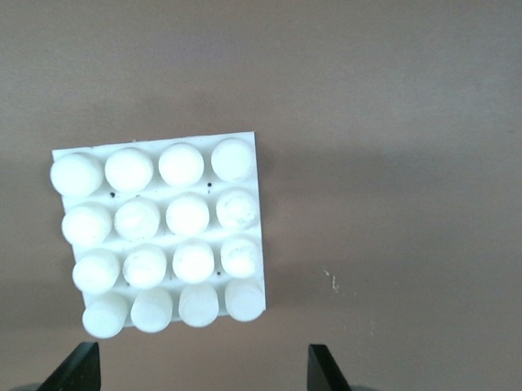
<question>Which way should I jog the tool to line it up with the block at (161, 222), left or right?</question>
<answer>Left.</answer>
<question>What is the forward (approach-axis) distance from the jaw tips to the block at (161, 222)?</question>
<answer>Around 8.1 cm.</answer>
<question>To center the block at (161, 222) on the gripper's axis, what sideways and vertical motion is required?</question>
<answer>Left 3.5 cm; up 5.0 cm.</answer>
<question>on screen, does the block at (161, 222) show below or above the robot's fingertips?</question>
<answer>Above.</answer>
